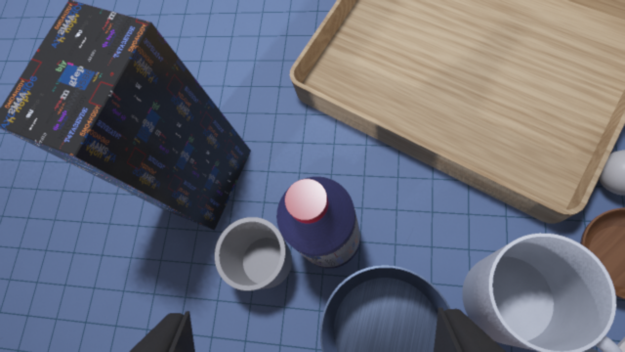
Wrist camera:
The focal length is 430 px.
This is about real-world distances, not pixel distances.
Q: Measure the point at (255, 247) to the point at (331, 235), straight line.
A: 15.1 cm
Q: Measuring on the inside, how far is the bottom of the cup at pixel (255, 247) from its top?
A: 5.8 cm
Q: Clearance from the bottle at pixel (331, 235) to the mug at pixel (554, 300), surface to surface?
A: 10.7 cm
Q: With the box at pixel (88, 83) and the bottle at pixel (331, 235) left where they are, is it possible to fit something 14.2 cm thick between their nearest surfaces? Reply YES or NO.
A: NO
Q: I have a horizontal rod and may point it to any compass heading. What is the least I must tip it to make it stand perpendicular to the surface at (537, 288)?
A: 90°
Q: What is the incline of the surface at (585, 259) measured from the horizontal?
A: 90°
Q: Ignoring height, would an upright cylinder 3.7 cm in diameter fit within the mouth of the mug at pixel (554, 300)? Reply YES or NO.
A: YES
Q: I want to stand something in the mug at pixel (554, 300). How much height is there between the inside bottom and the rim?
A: 10.8 cm
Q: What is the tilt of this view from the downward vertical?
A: 20°
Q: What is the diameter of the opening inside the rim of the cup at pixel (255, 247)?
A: 5.9 cm
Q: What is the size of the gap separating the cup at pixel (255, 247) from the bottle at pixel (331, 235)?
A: 0.6 cm
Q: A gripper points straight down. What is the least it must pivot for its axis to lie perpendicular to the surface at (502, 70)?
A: 0°
